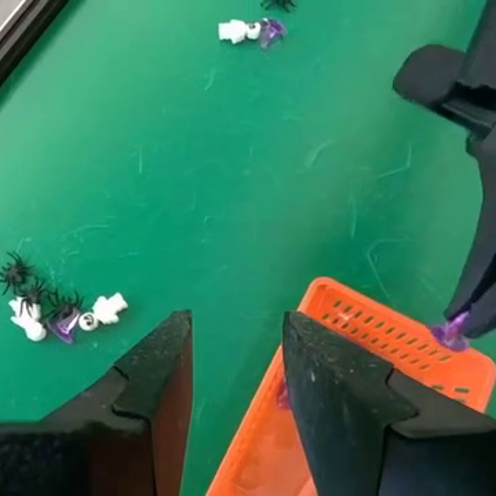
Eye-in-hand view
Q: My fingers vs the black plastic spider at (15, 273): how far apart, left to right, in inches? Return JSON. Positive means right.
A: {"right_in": -5.9}
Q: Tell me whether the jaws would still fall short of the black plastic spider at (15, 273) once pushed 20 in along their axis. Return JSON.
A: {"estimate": false}
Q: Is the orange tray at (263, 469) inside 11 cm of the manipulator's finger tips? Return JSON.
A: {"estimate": false}
